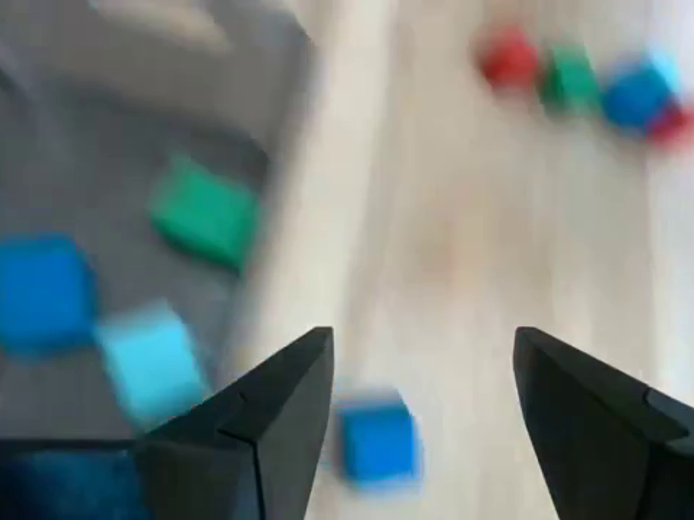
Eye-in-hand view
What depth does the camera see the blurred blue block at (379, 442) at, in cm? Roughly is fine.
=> 20 centimeters.
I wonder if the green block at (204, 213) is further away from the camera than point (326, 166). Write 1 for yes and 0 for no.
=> 0
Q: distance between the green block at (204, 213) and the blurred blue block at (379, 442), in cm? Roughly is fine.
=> 13 centimeters.
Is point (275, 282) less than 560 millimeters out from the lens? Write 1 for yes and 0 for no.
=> 1
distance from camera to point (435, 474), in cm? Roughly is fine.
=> 22 centimeters.
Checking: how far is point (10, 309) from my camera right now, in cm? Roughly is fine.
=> 18 centimeters.
